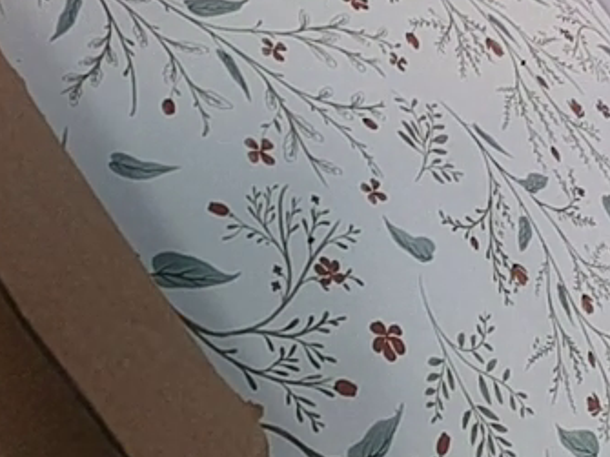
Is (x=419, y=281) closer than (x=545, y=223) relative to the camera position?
Yes

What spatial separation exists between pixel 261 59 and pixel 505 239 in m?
0.15

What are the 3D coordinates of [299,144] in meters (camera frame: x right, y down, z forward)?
(-0.002, -0.036, 0.269)

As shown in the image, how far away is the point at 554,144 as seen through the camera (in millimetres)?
365

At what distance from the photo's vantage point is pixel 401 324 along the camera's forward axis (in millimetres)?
251

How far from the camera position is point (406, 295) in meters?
0.26

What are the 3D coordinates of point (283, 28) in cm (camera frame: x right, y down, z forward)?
(-0.9, -10.0, 30.0)

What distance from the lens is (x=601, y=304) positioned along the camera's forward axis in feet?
1.05

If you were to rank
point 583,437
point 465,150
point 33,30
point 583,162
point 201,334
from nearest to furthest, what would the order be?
1. point 201,334
2. point 33,30
3. point 583,437
4. point 465,150
5. point 583,162

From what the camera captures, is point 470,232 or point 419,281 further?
point 470,232

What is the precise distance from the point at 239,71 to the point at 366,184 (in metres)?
0.08

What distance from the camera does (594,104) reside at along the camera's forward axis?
16.48 inches

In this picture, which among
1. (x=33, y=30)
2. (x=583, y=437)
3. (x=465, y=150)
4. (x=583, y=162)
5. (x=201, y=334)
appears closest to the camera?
(x=201, y=334)

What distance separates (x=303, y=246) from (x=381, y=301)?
3.9cm

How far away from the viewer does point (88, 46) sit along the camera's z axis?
0.24 m

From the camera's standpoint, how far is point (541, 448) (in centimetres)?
25.8

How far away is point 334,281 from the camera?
0.805 feet

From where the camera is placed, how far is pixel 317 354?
0.747 ft

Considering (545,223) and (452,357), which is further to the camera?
(545,223)

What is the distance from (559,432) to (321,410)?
0.13 m

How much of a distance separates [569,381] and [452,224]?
9.7 cm

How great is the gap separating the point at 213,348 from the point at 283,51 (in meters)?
0.15

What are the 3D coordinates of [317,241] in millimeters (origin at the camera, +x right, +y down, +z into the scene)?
(5, 5, 251)
